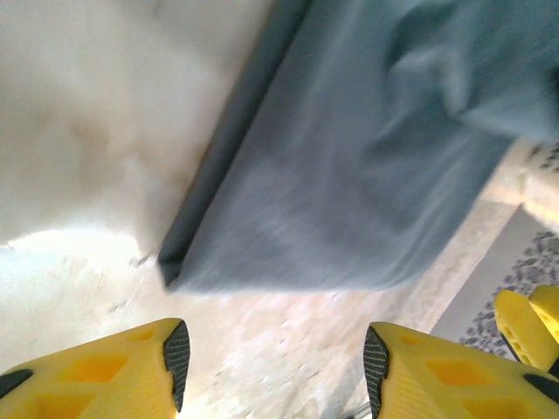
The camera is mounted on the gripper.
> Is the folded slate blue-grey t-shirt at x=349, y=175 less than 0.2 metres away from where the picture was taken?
yes
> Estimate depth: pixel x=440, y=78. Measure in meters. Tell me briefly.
Approximately 0.156 metres.
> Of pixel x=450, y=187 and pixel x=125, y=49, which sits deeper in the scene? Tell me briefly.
Farther: pixel x=450, y=187
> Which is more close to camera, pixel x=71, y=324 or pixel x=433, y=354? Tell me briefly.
Pixel x=433, y=354.
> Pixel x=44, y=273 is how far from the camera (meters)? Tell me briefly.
Roughly 0.104 metres from the viewpoint.
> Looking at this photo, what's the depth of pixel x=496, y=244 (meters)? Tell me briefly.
Around 0.595 metres.
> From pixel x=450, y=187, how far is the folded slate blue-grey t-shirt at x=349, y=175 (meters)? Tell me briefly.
My estimate is 0.100 metres.
